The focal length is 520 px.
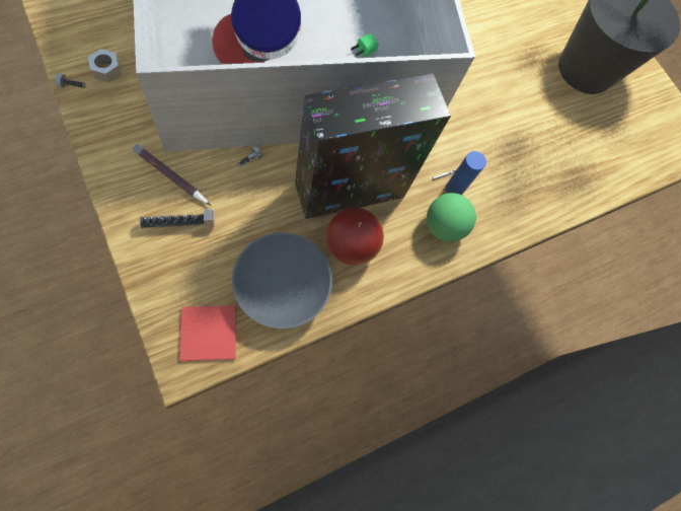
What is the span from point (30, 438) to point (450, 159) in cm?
120.3

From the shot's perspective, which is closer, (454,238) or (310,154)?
(310,154)

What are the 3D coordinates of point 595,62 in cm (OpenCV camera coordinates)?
(38.5, -29.2, 79.4)

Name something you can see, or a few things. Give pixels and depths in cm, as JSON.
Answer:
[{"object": "bolt", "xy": [179, 220], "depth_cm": 67.9}, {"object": "nut", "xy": [101, 60], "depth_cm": 75.4}, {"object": "charger", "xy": [366, 45], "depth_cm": 80.6}, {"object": "marker", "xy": [168, 172], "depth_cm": 70.7}]

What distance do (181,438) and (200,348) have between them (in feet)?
2.59

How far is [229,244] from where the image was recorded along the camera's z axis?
69.7 centimetres

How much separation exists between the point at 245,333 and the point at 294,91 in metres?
0.31

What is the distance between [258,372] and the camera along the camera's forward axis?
4.562 ft

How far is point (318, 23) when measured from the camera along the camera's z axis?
0.84 m

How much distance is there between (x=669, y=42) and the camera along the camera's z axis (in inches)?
29.72

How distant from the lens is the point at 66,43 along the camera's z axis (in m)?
0.77

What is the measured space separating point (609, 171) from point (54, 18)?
0.88 metres

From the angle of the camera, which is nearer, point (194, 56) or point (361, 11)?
point (194, 56)

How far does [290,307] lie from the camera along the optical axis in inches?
26.60

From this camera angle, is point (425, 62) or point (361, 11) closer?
point (425, 62)

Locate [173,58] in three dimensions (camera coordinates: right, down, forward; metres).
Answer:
(-0.252, -0.298, 0.778)

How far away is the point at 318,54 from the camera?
0.82m

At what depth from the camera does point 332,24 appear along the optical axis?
0.84m
